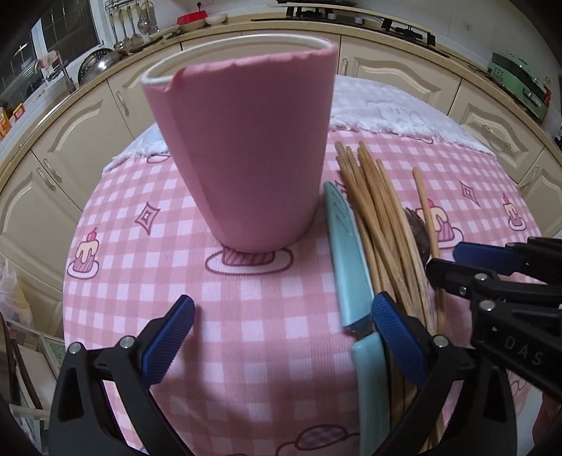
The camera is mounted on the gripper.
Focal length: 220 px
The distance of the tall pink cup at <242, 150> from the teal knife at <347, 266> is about 8.7 centimetres.
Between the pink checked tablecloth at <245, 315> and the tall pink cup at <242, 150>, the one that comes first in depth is the tall pink cup.
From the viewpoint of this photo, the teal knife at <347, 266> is 12.1 centimetres away.
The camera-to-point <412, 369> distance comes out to 6.1 centimetres.
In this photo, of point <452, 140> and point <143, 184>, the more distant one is point <452, 140>.
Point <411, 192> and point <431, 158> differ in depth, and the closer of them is point <411, 192>.
